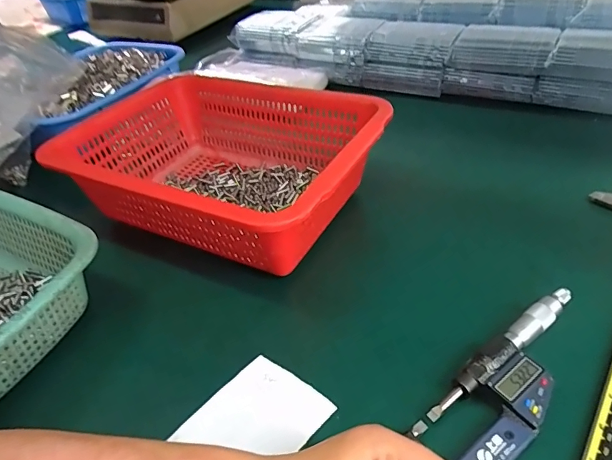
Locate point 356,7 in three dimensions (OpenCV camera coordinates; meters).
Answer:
(0.098, -0.430, 0.863)

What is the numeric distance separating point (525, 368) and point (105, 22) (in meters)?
1.138

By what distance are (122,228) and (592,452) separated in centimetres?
47.1

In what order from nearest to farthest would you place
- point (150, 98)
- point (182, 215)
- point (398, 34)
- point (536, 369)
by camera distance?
point (536, 369)
point (182, 215)
point (150, 98)
point (398, 34)

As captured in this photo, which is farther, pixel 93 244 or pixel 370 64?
pixel 370 64

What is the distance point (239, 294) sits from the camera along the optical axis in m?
0.407

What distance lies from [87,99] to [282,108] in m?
0.307

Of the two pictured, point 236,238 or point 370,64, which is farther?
point 370,64

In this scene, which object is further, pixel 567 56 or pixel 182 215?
pixel 567 56

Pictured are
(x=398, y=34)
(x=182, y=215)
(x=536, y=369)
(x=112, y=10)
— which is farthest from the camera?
(x=112, y=10)

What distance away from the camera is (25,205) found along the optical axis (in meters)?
0.406

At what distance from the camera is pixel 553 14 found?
0.735 meters

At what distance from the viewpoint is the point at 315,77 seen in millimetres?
752

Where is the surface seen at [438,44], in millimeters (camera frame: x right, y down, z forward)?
(194, -271, 653)

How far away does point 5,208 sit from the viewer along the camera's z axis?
411 mm

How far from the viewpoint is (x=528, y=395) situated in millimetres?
283

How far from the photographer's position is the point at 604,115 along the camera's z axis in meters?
0.596

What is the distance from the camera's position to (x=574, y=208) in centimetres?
46.6

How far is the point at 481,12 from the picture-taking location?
0.785 m

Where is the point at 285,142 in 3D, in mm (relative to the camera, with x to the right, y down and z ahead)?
(-24, -104, 537)

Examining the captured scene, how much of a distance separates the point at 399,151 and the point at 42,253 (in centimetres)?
52.4

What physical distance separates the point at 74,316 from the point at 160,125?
0.294 meters

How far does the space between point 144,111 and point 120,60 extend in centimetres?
24.6
